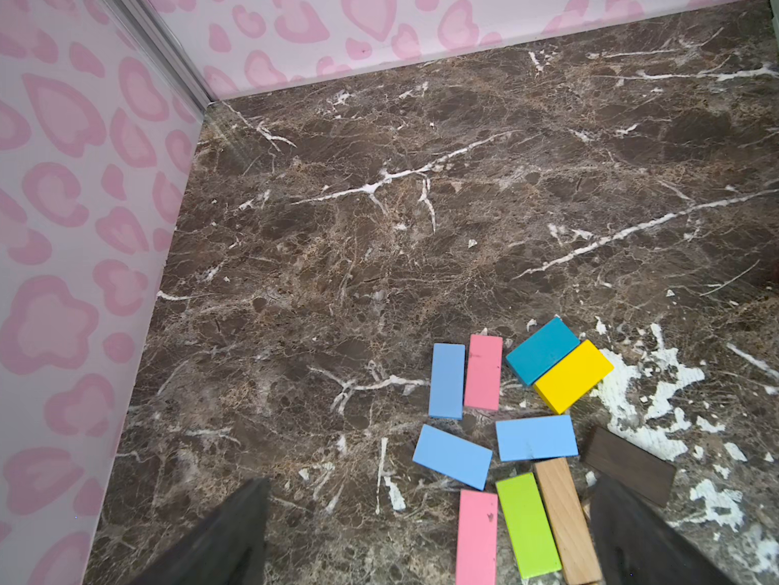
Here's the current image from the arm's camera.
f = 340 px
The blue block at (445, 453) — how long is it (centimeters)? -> 5.9 cm.
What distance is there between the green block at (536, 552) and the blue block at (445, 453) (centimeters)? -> 9.0 cm.
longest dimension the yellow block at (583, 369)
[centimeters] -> 6.2 cm.
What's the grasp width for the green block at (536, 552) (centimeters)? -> 2.9 cm.
